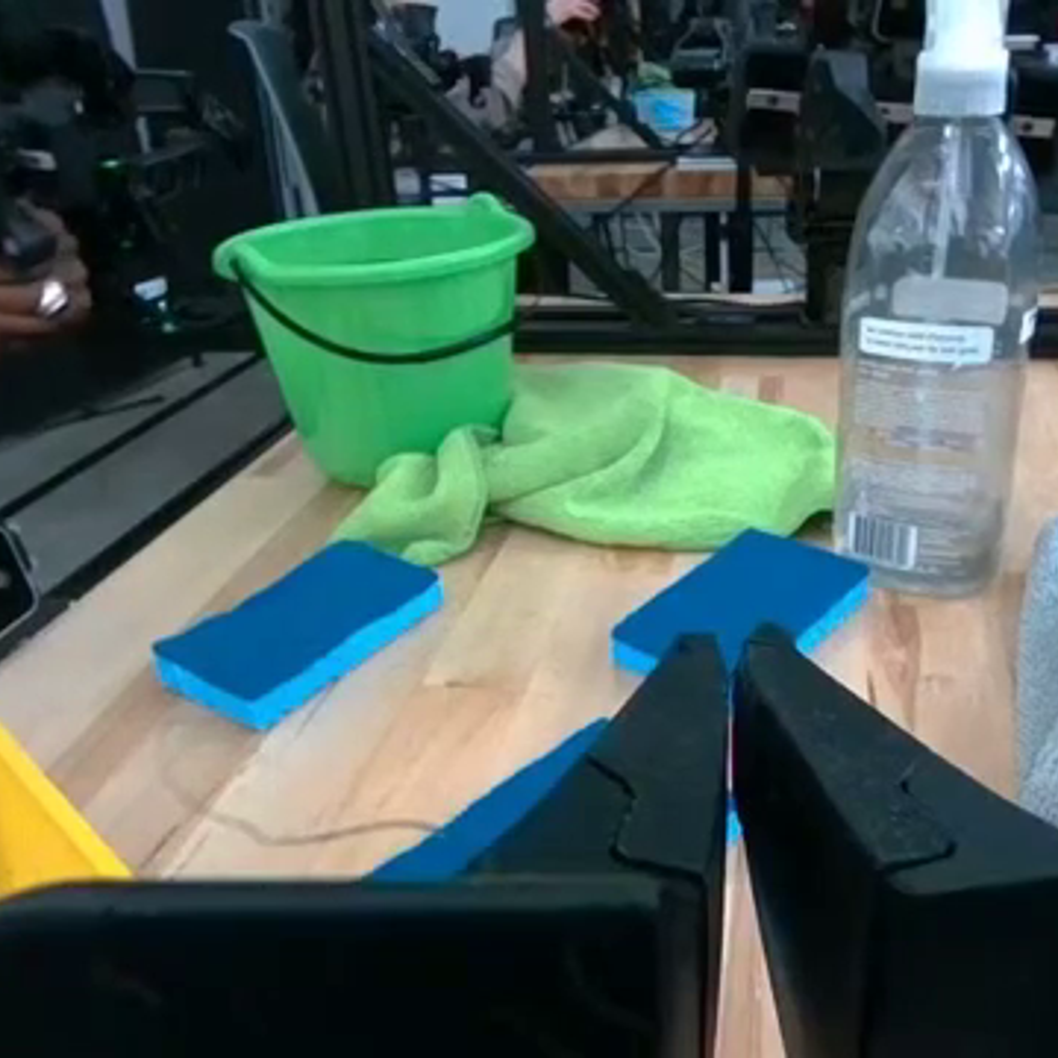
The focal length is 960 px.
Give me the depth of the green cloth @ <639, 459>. Maybe 20.4in.
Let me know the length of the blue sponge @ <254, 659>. It comes to about 4.2in.
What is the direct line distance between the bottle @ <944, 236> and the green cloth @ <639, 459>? The distance is about 8.4in.
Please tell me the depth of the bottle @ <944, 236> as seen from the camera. Approximately 14.0in.
